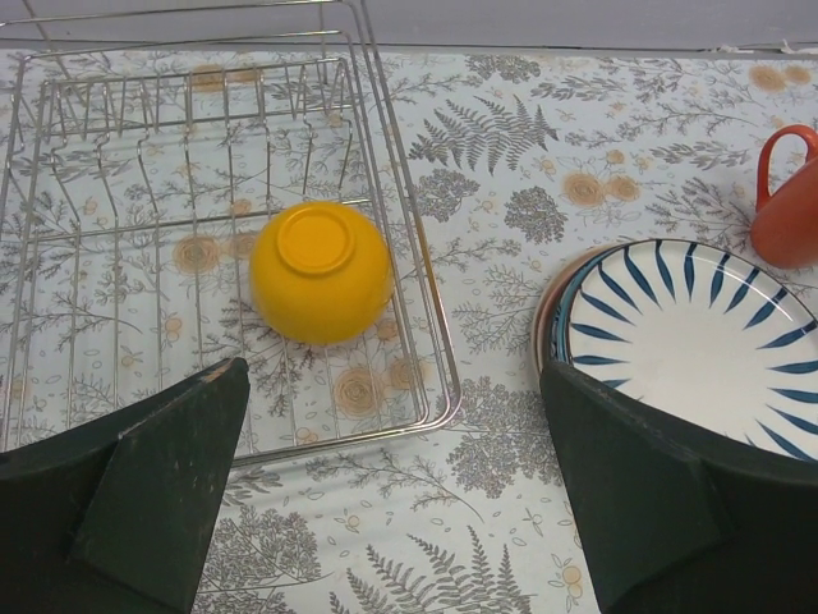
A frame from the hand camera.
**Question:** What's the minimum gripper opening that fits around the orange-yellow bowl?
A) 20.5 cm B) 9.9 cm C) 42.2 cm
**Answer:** B) 9.9 cm

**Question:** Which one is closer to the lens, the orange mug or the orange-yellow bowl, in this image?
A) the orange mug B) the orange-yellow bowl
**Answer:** B) the orange-yellow bowl

